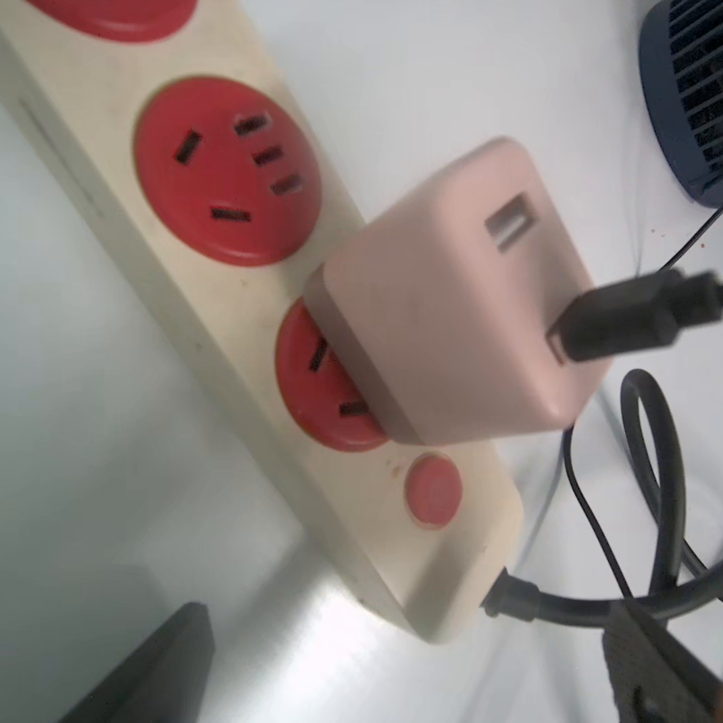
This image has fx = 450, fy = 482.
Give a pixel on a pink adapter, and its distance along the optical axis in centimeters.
(460,294), 6 centimeters
